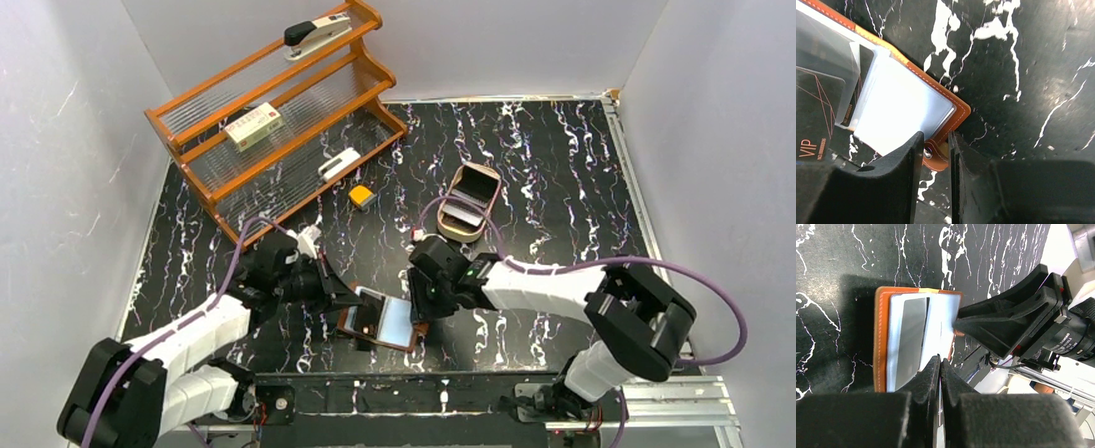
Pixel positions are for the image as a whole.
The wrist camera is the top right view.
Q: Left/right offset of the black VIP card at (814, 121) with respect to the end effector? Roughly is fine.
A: Left: 9 cm.
